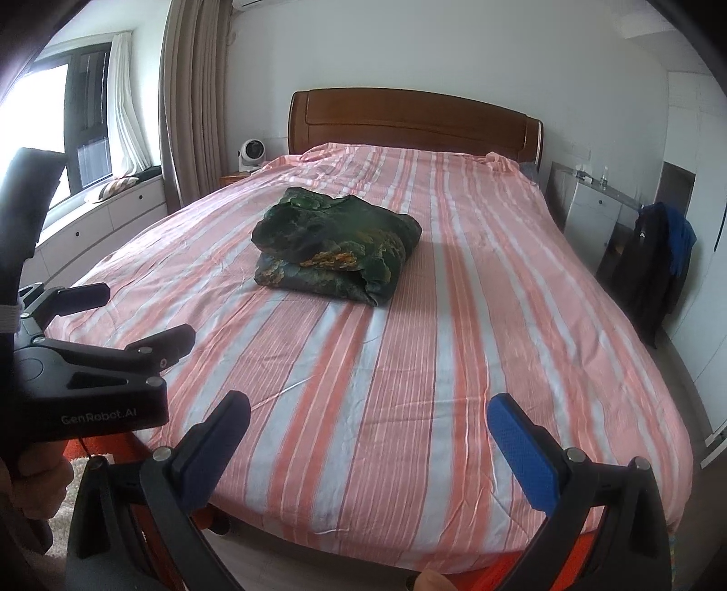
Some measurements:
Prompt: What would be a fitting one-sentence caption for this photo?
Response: A hand-held gripper faces a bedroom scene with a folded dark green bundle lying on a striped bed.

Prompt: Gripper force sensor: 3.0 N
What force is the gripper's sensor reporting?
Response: 3.0 N

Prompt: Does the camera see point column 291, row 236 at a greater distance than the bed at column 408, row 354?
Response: Yes

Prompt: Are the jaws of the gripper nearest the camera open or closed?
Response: Open

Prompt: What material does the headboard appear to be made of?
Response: Brown wood

